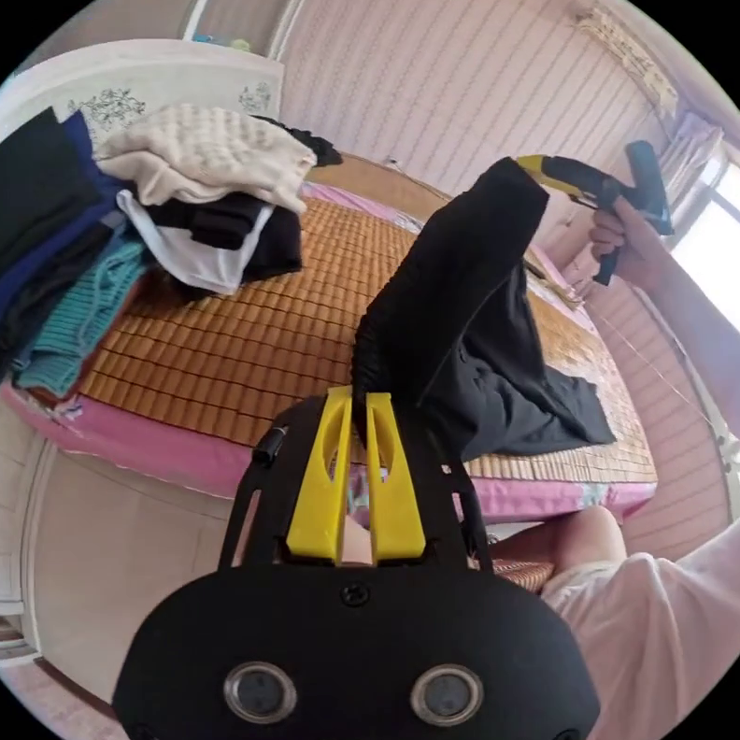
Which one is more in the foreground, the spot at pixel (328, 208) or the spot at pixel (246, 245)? The spot at pixel (246, 245).
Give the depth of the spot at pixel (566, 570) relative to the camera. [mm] Approx. 320mm.
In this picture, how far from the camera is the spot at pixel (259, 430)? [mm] Approx. 330mm.
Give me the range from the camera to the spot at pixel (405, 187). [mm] Approx. 1367mm.
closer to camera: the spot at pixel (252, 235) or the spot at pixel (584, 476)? The spot at pixel (252, 235).
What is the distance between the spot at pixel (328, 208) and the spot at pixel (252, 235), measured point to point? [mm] Approx. 578mm.
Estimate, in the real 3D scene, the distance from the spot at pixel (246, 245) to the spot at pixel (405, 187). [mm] Approx. 1427mm.
